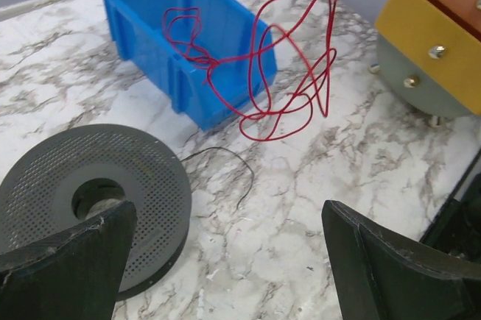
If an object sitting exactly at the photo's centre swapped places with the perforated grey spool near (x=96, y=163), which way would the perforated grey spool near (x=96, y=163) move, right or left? right
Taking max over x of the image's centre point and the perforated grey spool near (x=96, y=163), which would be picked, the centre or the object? the centre
